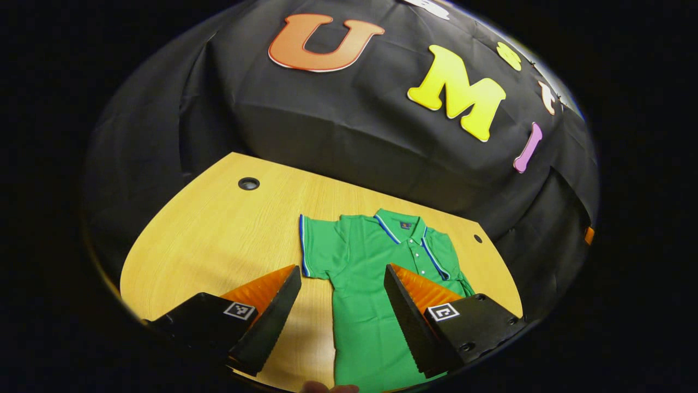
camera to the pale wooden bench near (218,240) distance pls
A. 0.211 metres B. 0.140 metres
A.

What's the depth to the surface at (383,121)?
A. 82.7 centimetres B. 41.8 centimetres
B.

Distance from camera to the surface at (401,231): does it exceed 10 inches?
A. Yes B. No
A.

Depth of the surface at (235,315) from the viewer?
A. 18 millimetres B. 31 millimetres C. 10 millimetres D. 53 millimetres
D.

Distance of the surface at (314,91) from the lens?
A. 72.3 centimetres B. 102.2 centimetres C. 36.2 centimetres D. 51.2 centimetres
C.

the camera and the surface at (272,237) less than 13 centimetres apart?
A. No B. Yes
A.

